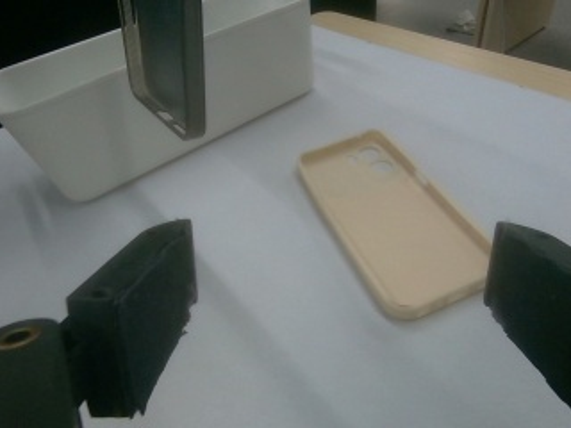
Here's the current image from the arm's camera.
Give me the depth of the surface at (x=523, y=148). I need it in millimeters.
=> The range from the camera to the surface at (x=523, y=148) is 295 millimeters.
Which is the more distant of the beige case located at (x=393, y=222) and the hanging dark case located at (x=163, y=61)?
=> Between the beige case located at (x=393, y=222) and the hanging dark case located at (x=163, y=61), the one lying at greater depth is the beige case.
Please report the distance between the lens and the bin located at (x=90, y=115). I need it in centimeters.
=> The z-distance from the camera to the bin located at (x=90, y=115) is 29.3 centimeters.
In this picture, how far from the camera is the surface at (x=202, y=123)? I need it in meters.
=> From where the picture was taken, the surface at (x=202, y=123) is about 0.203 meters away.
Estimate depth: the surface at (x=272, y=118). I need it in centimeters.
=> The range from the camera to the surface at (x=272, y=118) is 38.5 centimeters.
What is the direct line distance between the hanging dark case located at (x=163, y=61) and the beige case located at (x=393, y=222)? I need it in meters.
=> distance from the hanging dark case located at (x=163, y=61) to the beige case located at (x=393, y=222) is roughly 0.173 meters
